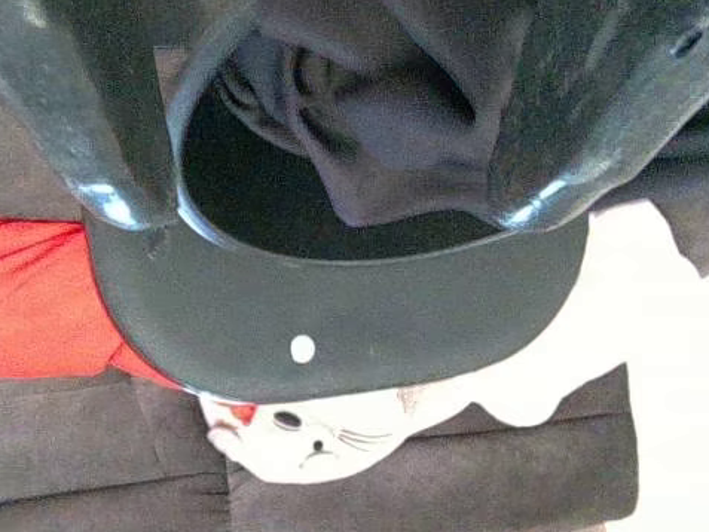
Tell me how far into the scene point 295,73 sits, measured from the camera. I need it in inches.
8.0
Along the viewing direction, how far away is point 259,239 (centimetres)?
36.9
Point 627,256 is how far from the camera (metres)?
0.863
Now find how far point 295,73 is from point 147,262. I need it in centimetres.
27.2
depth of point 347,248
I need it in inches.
16.6
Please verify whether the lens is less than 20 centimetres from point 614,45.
yes
